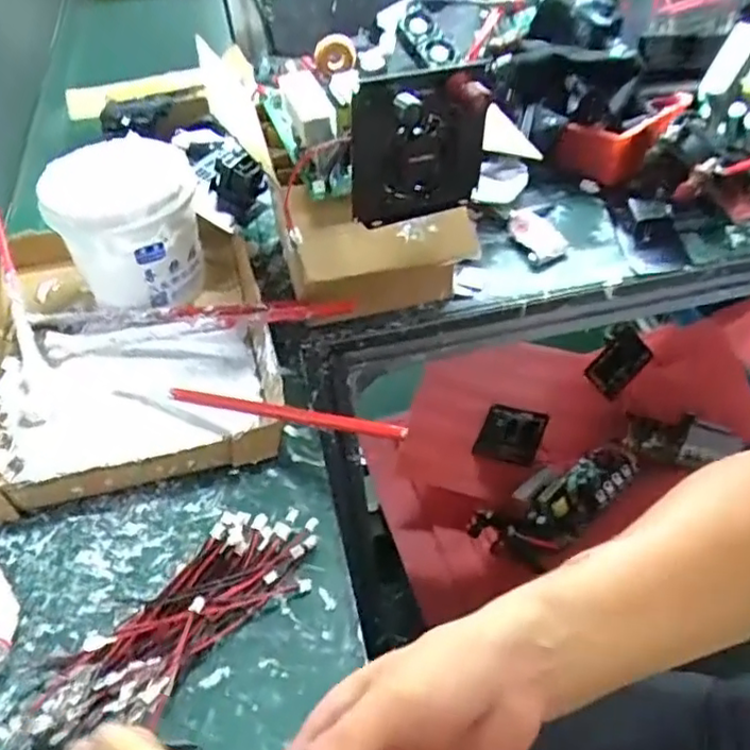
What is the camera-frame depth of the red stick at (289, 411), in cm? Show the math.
Edges: (170, 395), (407, 434)
True span across the line of sight: about 17.6 cm
Apparent span = sqrt((407 - 170)^2 + (434 - 395)^2) = 240 px
Focal length: about 680 px
Depth = focal length * true span / apparent span = 680 * 17.6 / 240 = 49.9 cm
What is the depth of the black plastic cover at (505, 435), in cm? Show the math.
Edges: (480, 430), (540, 443)
True span across the line of sight: about 9.6 cm
Apparent span = sqrt((540 - 480)^2 + (443 - 430)^2) = 61 px
Depth = focal length * true span / apparent span = 680 * 9.6 / 61 = 107.0 cm
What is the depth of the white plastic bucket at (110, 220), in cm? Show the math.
Edges: (130, 133), (130, 308)
True span across the line of sight: about 15.8 cm
Apparent span = 308 - 133 = 175 px
Depth = focal length * true span / apparent span = 680 * 15.8 / 175 = 61.4 cm
